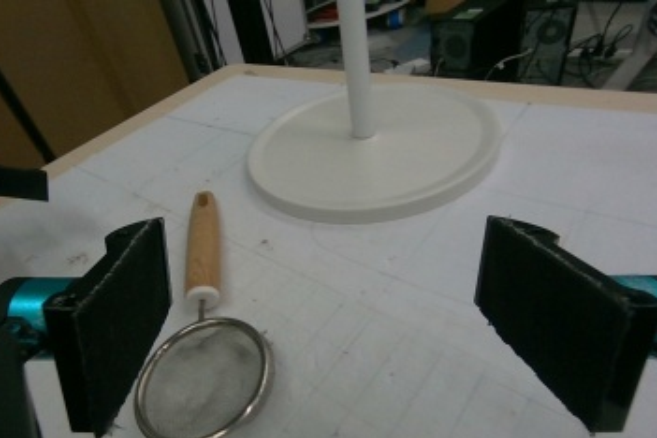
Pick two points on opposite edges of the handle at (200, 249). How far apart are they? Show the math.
Actual span ≈ 2.1 cm
Edges: (188, 249), (219, 249)
Span in the image = 219 − 188 = 31 px
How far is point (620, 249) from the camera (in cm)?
21.5
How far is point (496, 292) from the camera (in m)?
0.090
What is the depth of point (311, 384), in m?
0.197
